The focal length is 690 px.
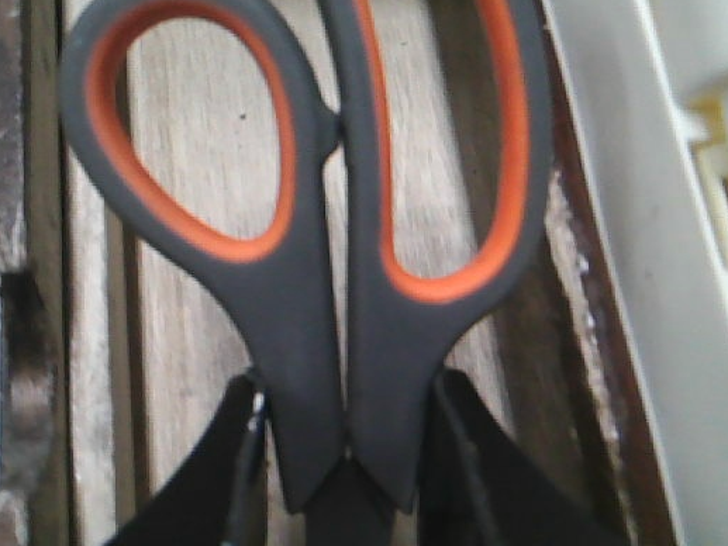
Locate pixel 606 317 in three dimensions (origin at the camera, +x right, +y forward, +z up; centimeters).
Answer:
(5.1, 15.0, -0.9)

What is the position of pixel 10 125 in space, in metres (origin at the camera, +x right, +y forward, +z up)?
(-0.077, 0.147, 0.032)

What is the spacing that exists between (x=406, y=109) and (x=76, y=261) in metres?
0.122

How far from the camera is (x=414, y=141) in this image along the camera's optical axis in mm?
228

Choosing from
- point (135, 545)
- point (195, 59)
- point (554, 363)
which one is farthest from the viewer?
point (195, 59)

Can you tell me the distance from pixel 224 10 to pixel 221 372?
0.122m

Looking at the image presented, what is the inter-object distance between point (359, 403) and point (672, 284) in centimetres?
7.4

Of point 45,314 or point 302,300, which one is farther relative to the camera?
point 45,314

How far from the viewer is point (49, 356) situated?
0.143 m

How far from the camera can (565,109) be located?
161 millimetres

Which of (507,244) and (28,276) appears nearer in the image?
(507,244)

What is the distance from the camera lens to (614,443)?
0.475 ft

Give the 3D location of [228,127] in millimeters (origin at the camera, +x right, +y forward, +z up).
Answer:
(-41, 204, 44)

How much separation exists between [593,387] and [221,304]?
3.40 inches

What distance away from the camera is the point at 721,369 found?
0.130 m

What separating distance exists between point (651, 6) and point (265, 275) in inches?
3.81

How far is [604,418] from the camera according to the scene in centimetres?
14.6

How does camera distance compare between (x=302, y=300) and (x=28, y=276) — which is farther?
(x=28, y=276)

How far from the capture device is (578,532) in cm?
6.9

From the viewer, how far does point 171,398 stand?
0.604ft

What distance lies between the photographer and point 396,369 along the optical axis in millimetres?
99

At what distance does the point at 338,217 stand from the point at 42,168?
7.9cm

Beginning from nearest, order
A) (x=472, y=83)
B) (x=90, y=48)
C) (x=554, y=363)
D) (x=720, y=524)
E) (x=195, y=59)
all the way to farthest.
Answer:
(x=90, y=48) → (x=720, y=524) → (x=554, y=363) → (x=195, y=59) → (x=472, y=83)
